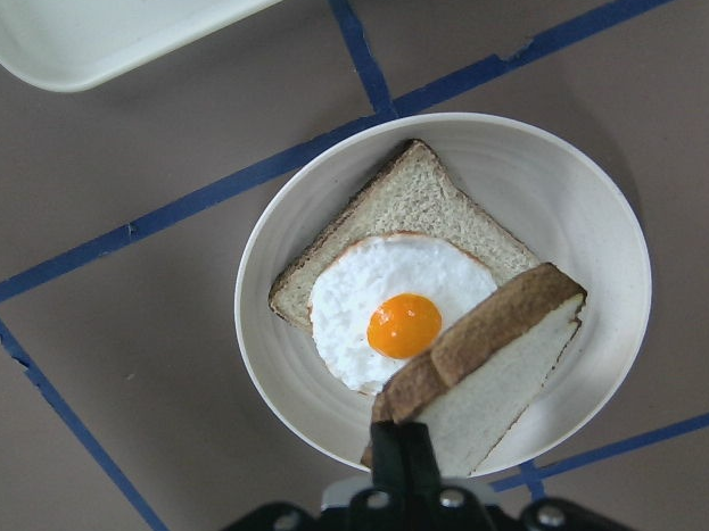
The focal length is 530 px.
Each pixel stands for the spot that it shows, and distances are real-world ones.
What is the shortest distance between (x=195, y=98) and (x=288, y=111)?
0.140 ft

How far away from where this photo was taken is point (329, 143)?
0.817 feet

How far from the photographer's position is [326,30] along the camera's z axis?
22.9 cm

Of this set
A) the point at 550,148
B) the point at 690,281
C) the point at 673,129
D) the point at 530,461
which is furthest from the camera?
the point at 530,461

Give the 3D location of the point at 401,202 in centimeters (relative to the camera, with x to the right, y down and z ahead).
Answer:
(2.1, -2.8, 23.8)

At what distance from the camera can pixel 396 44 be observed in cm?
23.1

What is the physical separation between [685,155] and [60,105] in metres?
0.292

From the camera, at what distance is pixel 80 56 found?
0.233m

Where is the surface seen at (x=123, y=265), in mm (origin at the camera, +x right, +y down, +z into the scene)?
(-120, 0, 276)

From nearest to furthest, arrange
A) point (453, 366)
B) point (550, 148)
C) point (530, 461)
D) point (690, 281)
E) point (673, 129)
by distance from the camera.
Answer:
point (453, 366), point (550, 148), point (673, 129), point (690, 281), point (530, 461)

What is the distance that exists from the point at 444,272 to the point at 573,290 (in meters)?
0.084

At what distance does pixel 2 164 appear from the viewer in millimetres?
256

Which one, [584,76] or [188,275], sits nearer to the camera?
[584,76]

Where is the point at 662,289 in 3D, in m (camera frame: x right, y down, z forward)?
(0.161, 0.013, 0.275)

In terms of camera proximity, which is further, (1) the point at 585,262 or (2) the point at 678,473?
(2) the point at 678,473

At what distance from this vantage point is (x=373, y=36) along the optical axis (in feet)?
0.756

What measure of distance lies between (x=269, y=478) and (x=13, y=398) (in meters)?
0.158

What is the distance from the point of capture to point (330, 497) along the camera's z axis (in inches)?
4.73

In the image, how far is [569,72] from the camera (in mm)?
234

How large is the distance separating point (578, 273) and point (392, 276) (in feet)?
0.313

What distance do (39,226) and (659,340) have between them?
0.332 meters

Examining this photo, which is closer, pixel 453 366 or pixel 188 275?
pixel 453 366

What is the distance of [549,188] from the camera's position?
241 millimetres
